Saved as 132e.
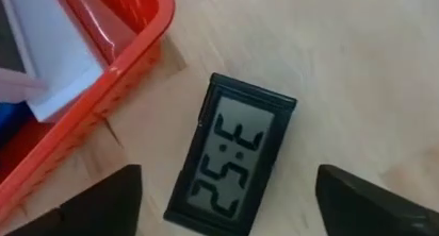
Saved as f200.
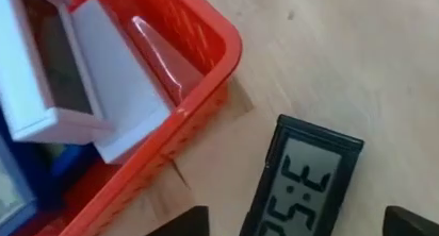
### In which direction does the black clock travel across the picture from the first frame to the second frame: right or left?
Right

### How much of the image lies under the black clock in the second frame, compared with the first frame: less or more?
Less

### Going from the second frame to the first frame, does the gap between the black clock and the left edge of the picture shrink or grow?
Shrink

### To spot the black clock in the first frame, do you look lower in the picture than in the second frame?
No

